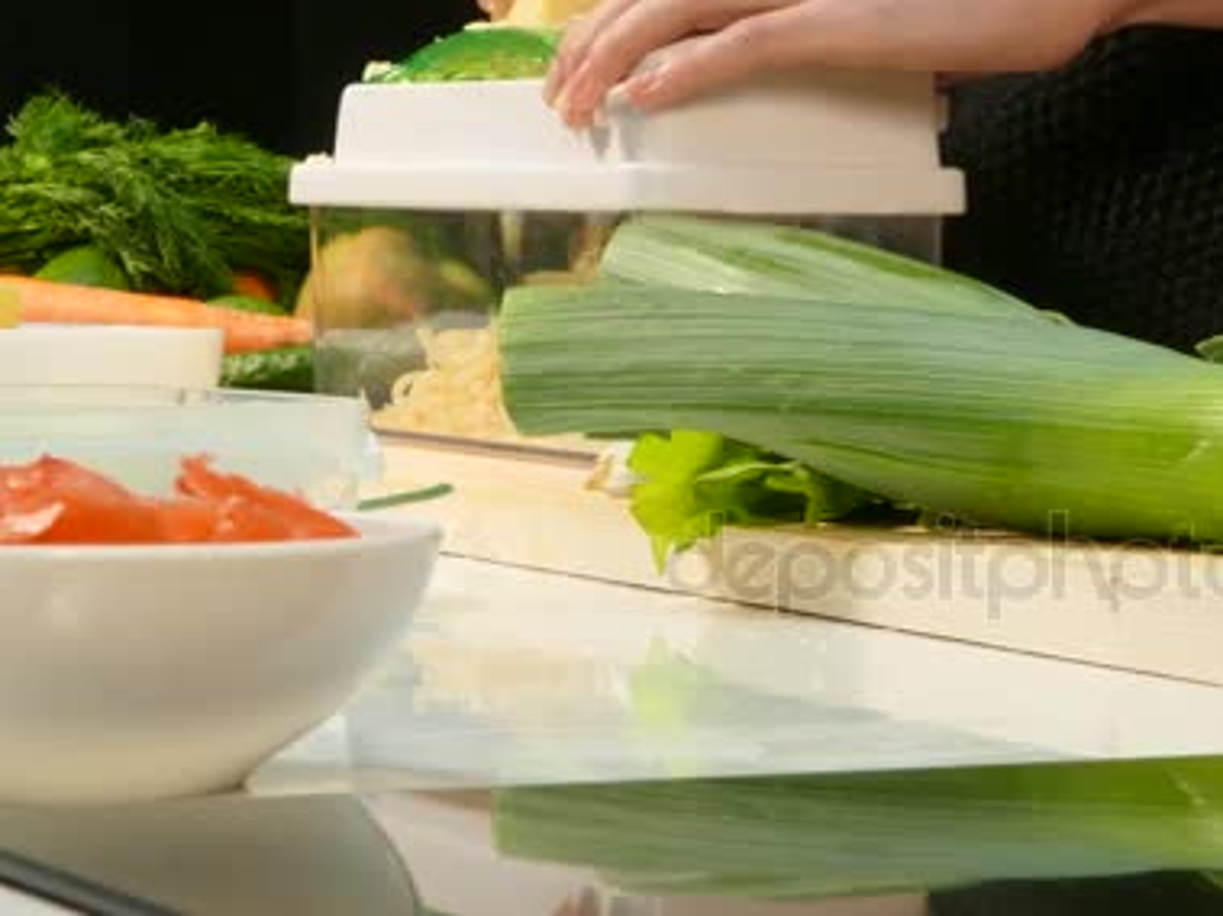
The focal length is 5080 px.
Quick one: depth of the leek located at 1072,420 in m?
The leek located at 1072,420 sits about 1.47 m away.
